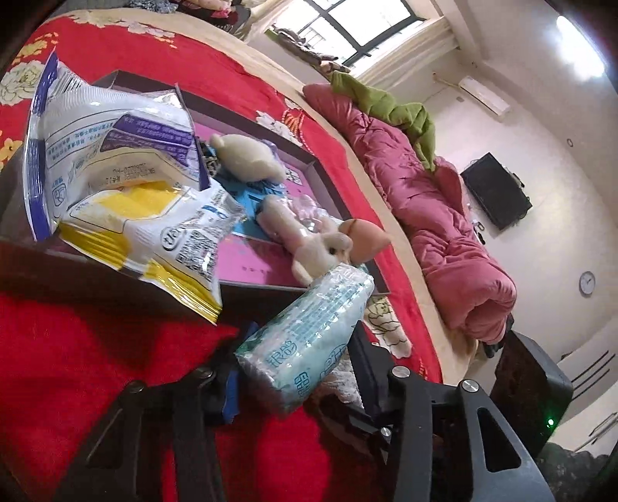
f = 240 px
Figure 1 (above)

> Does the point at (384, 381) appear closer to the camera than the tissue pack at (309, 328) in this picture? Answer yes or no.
yes
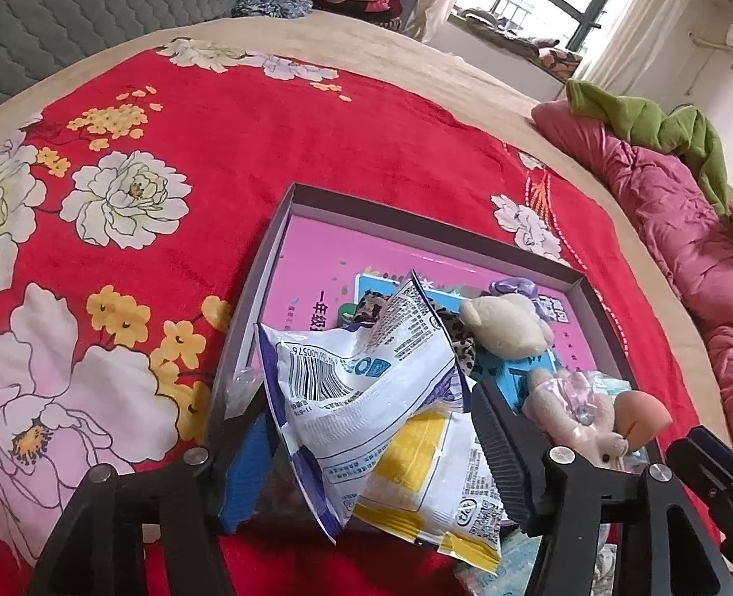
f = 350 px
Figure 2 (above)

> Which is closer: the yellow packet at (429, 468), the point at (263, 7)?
The yellow packet at (429, 468) is closest.
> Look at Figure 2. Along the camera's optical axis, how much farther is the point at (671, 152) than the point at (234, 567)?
The point at (671, 152) sits 59 cm further back.
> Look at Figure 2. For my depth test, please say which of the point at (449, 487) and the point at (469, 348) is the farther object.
I think the point at (469, 348).
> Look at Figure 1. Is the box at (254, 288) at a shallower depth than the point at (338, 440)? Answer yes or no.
yes
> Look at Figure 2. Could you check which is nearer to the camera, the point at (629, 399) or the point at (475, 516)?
Pretty sure it's the point at (475, 516).
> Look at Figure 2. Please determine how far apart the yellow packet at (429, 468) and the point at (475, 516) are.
Roughly 3 cm.
